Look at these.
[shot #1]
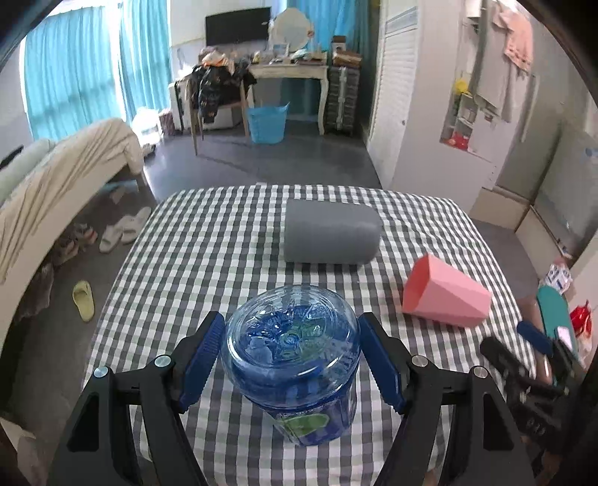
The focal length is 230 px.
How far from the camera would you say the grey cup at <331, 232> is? 22.5 cm
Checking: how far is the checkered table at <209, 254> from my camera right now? 27.8 cm
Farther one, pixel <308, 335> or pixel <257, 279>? pixel <257, 279>
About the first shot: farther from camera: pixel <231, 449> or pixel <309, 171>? pixel <309, 171>
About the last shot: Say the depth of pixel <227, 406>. 16.4 cm
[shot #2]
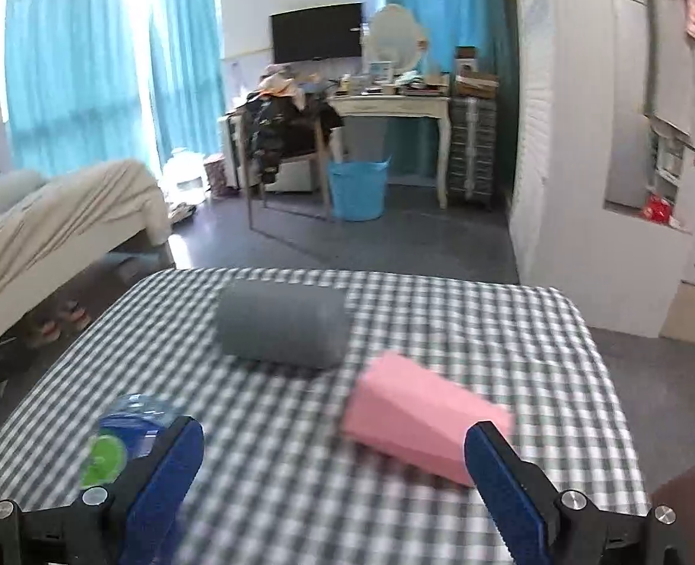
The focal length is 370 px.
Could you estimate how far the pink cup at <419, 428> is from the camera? 19.5 cm
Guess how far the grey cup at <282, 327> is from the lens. 28.1 cm
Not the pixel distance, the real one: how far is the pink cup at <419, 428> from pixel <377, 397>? 3.1 cm
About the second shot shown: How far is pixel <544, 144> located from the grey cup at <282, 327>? 114.1 cm
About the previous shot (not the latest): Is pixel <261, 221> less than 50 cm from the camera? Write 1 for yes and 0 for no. 1
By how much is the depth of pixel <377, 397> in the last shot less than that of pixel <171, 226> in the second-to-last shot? 10.6 cm
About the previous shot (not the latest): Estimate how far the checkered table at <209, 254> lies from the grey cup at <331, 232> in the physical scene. 15.3 cm
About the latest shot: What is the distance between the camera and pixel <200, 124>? 308.4 cm
